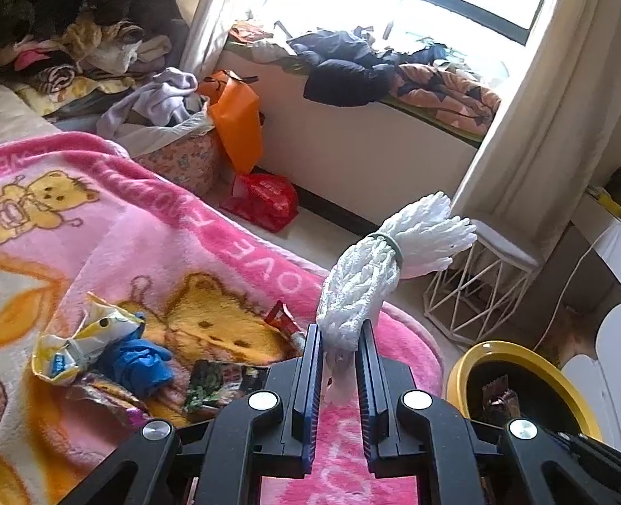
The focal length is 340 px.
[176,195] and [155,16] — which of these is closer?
[176,195]

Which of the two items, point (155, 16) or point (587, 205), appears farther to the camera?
point (155, 16)

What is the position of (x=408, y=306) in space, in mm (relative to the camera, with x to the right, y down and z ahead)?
(394, 217, 1333)

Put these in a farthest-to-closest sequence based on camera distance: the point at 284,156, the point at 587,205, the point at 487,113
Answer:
the point at 284,156, the point at 487,113, the point at 587,205

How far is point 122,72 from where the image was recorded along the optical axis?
1262mm

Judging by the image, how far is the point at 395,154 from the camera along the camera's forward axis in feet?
4.774

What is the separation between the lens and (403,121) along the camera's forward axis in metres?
1.378

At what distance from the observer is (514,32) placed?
1486 millimetres

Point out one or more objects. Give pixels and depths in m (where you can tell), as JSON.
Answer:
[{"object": "bin", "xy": [518, 391]}, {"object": "orange bag", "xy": [237, 117], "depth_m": 1.370}, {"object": "red bag", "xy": [262, 198], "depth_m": 1.486}, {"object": "pink bear blanket", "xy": [112, 246], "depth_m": 0.351}, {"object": "dark green wrapper", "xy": [209, 382], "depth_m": 0.263}, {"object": "white wire stool", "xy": [479, 285]}]

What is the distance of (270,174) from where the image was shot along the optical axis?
1637 mm

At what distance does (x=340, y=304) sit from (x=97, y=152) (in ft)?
2.103

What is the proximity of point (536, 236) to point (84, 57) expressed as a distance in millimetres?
2132

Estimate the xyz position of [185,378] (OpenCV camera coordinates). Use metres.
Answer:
(-0.110, 0.109, 0.272)

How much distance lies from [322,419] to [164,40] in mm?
1822

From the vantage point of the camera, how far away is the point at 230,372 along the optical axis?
0.259m

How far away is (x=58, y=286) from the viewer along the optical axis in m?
0.294

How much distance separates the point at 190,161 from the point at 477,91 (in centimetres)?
124.3

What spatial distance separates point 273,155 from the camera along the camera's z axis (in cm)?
169.4
